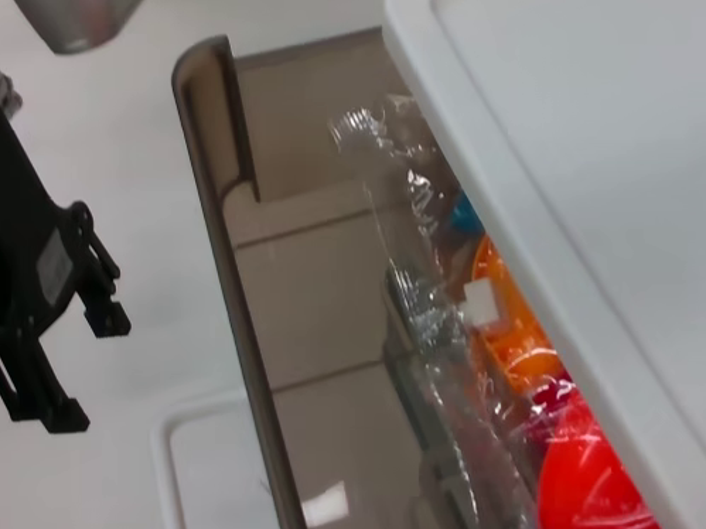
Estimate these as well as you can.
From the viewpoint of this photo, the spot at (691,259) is 229 mm away.
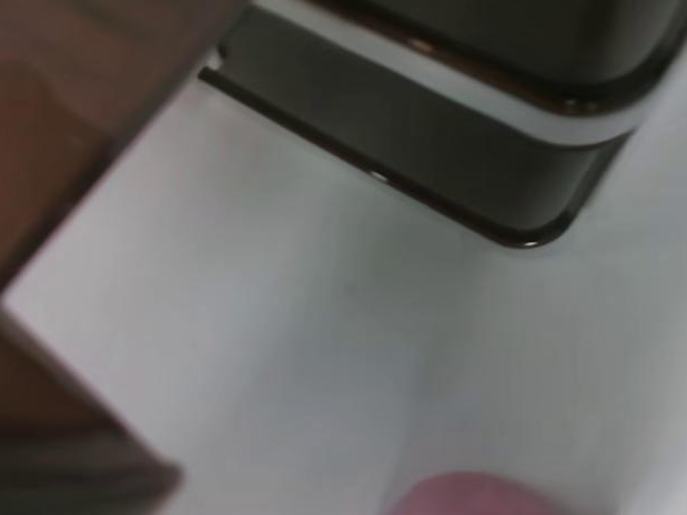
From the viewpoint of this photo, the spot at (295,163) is 251 mm away.
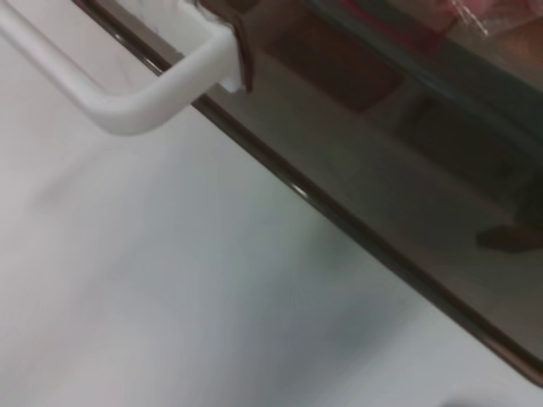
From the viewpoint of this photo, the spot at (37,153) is 367 mm away.
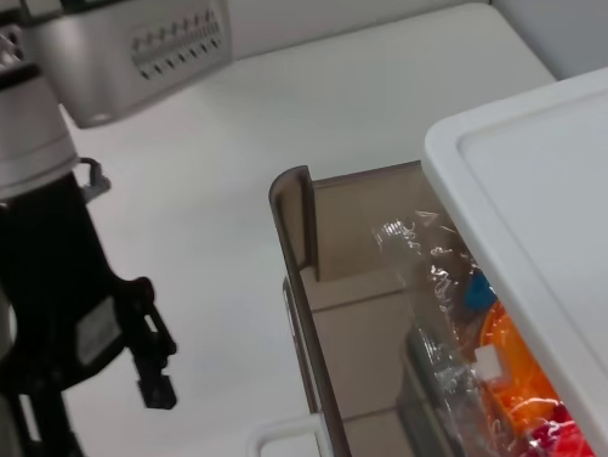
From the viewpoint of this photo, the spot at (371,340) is 396 mm away.
